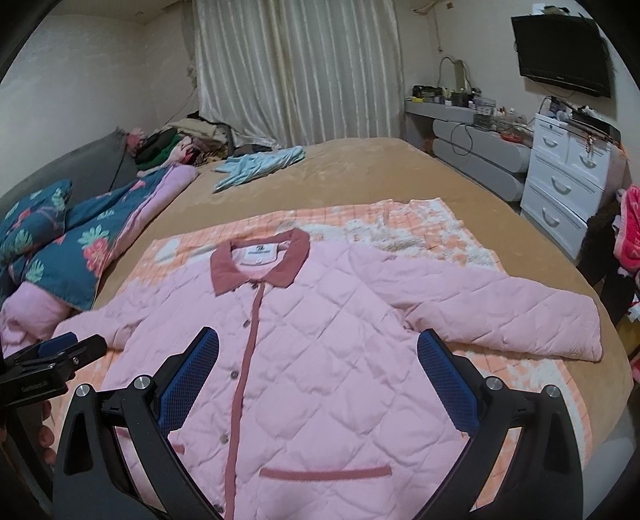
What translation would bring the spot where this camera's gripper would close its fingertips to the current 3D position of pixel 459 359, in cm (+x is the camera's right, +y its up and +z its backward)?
(5.5, -0.2, 4.8)

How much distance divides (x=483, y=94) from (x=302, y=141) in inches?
78.02

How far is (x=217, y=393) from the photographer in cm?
28.1

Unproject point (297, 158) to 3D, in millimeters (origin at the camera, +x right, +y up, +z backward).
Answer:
(-115, 558, -1225)

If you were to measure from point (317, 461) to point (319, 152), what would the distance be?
142.1 cm

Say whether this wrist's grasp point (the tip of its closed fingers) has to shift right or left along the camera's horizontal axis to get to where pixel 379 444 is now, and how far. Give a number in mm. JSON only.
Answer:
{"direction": "right", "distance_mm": 65}

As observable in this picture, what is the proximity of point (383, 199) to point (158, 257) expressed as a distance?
2.391 feet

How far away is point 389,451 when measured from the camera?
199 mm

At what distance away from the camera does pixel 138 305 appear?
0.437m

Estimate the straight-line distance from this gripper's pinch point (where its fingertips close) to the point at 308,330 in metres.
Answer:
0.241

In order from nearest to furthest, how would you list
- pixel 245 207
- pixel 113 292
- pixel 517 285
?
pixel 517 285 → pixel 113 292 → pixel 245 207

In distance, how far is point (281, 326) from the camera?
0.375m

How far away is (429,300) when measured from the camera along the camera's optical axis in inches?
13.47

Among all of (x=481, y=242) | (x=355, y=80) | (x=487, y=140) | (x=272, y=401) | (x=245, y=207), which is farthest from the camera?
(x=355, y=80)

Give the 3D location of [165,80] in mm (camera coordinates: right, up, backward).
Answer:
(-1800, 2137, -1839)

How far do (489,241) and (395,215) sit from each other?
10.09 inches

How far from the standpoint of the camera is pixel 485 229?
0.524m

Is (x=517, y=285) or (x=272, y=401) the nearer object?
(x=272, y=401)

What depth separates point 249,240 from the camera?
1.928 feet

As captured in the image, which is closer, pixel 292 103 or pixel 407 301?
pixel 407 301

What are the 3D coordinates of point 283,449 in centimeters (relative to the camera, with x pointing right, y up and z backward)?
(-3.9, -21.0, -21.5)

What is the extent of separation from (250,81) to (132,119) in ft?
4.361

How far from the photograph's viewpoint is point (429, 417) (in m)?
0.217

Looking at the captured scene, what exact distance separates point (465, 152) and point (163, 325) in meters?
2.033

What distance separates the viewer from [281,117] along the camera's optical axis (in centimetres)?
228.0

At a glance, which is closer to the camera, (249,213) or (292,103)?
(249,213)

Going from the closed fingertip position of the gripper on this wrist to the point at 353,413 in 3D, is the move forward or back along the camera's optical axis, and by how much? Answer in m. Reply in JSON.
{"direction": "forward", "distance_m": 0.115}
